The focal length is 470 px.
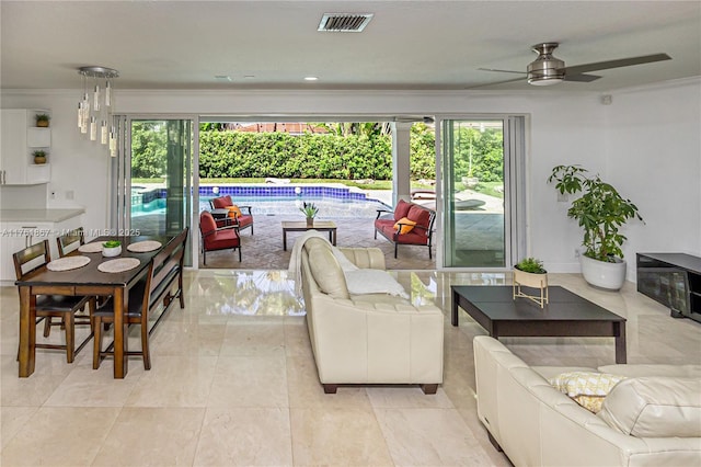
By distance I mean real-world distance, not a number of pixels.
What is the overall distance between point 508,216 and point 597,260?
4.37 feet

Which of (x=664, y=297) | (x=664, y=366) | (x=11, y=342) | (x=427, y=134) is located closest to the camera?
(x=664, y=366)

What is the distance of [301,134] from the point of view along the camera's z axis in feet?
50.4

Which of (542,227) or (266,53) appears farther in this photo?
(542,227)

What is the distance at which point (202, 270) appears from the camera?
6555 millimetres

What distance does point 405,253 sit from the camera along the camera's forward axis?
794cm

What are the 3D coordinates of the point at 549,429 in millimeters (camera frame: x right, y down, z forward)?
(735, 723, 1725)

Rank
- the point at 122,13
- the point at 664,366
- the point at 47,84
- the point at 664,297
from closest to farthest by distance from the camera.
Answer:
the point at 664,366 → the point at 122,13 → the point at 664,297 → the point at 47,84

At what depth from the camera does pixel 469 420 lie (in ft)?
8.75

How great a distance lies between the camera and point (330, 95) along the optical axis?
6.22 m

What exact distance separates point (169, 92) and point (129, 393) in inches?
174

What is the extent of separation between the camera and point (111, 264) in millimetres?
3521

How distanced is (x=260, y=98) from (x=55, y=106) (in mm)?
2685

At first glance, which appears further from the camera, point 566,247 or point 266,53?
point 566,247

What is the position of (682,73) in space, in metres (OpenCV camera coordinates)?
(3.66, -1.75, 5.13)

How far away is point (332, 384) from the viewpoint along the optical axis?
2938 millimetres

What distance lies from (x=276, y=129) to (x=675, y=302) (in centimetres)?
1386

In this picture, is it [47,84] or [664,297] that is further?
[47,84]

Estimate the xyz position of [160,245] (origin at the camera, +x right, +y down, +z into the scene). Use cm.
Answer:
(-177, 11, 435)

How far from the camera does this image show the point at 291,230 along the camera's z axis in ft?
26.0

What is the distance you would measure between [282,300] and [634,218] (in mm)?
4625

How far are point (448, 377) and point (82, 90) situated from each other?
18.7ft

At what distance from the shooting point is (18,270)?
325 centimetres
